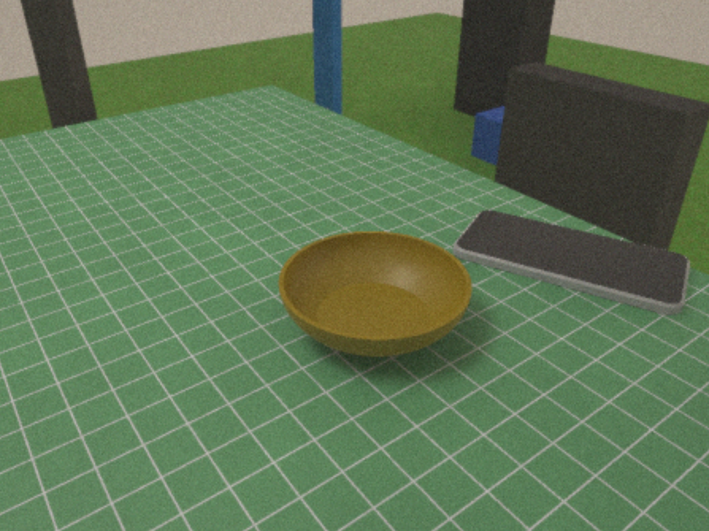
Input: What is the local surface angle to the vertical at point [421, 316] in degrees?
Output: 88 degrees.
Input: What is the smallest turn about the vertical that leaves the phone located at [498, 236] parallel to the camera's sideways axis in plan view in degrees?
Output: 29 degrees.
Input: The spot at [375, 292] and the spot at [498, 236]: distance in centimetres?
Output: 11cm.
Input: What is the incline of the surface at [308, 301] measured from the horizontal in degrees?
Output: 38 degrees.
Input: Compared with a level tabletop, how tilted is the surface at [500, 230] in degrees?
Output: 0 degrees.
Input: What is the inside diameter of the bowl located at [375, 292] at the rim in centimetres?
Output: 10cm.
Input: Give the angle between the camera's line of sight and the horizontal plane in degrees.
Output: 33 degrees.
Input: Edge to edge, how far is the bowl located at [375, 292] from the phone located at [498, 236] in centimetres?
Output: 4cm.
